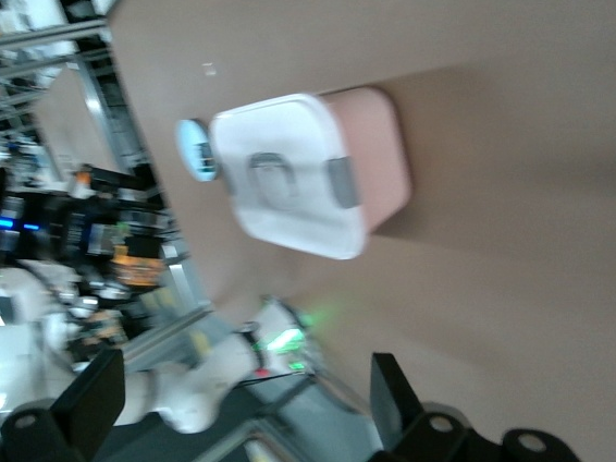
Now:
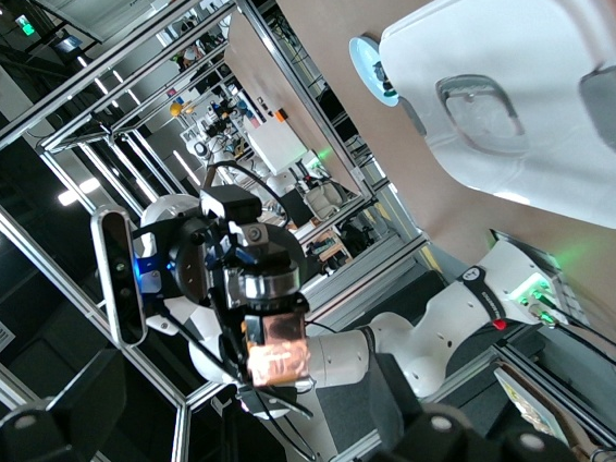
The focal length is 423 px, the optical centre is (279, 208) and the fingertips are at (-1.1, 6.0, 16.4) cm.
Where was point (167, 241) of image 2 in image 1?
[31, 208]
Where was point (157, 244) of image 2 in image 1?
[24, 209]
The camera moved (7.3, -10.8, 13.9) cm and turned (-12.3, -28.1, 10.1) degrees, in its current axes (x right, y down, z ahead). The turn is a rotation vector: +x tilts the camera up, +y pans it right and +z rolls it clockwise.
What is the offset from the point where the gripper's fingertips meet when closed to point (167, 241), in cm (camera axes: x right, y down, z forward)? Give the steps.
In image 1: (31, 208)
Lens distortion: small
With the camera's turn undone = (31, 208) rotated by (12.3, 28.1, -10.1) degrees = (256, 142)
Shift in y = 142 − 241 = -99 px
Pixels from centre = 142 − 208 = -66 px
Depth = (focal length × move down − pixels from centre × move ahead) ÷ shift = (423 × (-10.8) − (-66) × 13.9) ÷ (-99) = (-4568.4 − (-917.4)) ÷ (-99) = -3651 ÷ (-99) = 36.9 cm
Right of the camera = (x − centre x) × depth ÷ focal length = (167 − 279) × 36.9 ÷ 423 = -9.8 cm
Down from the camera = (y − centre y) × depth ÷ focal length = (241 − 208) × 36.9 ÷ 423 = 2.9 cm
From the fingertips = (right, down, depth) − fingertips = (-9.8, 2.9, 36.9) − (-1.1, 6.0, 16.4) = (-8.7, -3.1, 20.5) cm
Would closing now pinch that exact spot? no
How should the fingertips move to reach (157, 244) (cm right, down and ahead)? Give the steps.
In image 1: (24, 209)
Lens distortion: small
With the camera's turn undone = (24, 209) rotated by (12.3, 28.1, -10.1) degrees = (251, 144)
Shift in y = 144 − 244 = -100 px
Pixels from centre = 144 − 208 = -64 px
Depth = (focal length × move down − pixels from centre × move ahead) ÷ shift = (423 × (-10.8) − (-64) × 13.9) ÷ (-100) = (-4568.4 − (-889.6)) ÷ (-100) = -3678.8 ÷ (-100) = 36.8 cm
Right of the camera = (x − centre x) × depth ÷ focal length = (157 − 279) × 36.8 ÷ 423 = -10.6 cm
Down from the camera = (y − centre y) × depth ÷ focal length = (244 − 208) × 36.8 ÷ 423 = 3.1 cm
From the fingertips = (right, down, depth) − fingertips = (-10.6, 3.1, 36.8) − (-1.1, 6.0, 16.4) = (-9.5, -2.9, 20.4) cm
Would closing now pinch that exact spot? no
